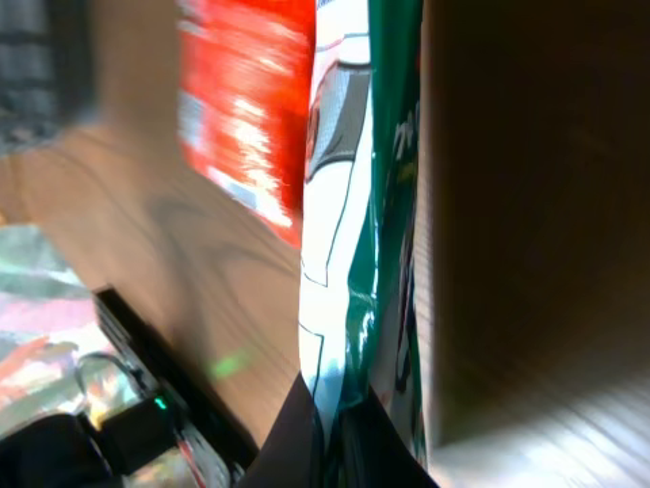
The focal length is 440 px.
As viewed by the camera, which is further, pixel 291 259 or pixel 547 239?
pixel 291 259

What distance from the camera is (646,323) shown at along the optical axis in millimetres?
149

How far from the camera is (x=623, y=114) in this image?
0.451ft

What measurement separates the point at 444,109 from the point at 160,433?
39.2 cm

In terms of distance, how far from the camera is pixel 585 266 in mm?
158

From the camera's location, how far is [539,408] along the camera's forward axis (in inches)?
7.31

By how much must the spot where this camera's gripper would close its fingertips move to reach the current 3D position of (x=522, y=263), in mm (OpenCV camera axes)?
(79, -27, 79)

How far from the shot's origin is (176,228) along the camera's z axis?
1.242 ft

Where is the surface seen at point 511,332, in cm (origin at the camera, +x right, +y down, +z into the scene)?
(7.8, 3.7, 18.5)

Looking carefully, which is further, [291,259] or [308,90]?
[291,259]

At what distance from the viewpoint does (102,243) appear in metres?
0.53

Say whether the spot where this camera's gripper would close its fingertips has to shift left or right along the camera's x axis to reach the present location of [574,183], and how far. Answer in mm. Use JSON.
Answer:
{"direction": "right", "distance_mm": 88}

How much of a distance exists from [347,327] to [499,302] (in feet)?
0.42

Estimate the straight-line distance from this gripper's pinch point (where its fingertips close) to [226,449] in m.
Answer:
0.34

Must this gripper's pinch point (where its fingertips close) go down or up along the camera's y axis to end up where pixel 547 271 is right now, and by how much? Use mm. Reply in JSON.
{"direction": "up", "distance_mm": 24}

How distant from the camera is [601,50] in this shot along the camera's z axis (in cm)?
13.7

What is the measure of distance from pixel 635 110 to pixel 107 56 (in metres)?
0.40

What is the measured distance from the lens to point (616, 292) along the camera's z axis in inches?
6.02

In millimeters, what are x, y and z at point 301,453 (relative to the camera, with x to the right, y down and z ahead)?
(-3, 29, 61)

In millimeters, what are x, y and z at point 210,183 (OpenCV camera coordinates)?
(-83, -44, 320)

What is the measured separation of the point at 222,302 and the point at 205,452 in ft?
0.49

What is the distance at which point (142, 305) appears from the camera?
49.4cm

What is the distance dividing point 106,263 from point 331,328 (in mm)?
542

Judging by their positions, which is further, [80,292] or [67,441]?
[80,292]

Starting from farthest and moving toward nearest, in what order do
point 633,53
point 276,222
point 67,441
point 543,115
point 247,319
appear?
1. point 67,441
2. point 247,319
3. point 276,222
4. point 543,115
5. point 633,53

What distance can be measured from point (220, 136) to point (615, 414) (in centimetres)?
21.7

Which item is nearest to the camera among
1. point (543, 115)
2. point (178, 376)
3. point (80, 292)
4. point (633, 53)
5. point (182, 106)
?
point (633, 53)
